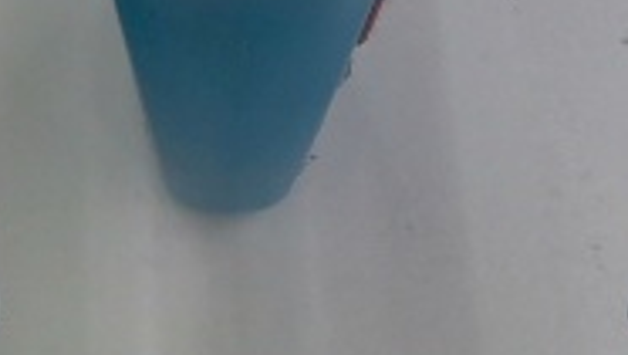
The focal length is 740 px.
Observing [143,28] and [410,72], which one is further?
[410,72]

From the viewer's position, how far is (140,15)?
0.324ft

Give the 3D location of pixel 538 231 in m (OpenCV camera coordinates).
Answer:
(0.069, 0.017, 0.237)

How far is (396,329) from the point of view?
0.735 feet

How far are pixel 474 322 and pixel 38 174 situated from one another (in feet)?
0.459

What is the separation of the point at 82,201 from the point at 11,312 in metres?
0.039

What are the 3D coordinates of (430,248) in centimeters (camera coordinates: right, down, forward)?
(3.5, 2.2, 23.1)

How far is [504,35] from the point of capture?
25.1 cm

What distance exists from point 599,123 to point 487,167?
0.135 ft

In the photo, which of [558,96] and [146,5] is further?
[558,96]

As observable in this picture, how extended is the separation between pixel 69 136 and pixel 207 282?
2.47 inches

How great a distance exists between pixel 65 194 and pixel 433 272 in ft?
0.377

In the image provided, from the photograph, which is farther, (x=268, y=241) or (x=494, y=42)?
(x=494, y=42)

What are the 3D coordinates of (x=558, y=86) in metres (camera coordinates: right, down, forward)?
(0.080, -0.030, 0.249)

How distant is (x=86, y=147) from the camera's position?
0.734ft

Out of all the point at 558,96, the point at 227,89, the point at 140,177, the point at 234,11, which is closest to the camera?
the point at 234,11

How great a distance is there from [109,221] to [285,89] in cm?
11.8

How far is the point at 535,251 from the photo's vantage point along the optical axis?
0.236m

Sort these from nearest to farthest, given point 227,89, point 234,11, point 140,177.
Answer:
point 234,11 < point 227,89 < point 140,177

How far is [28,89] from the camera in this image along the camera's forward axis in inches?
8.87

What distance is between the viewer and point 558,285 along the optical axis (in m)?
0.234

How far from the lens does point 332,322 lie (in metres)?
0.222

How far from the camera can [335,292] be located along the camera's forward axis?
0.224 metres
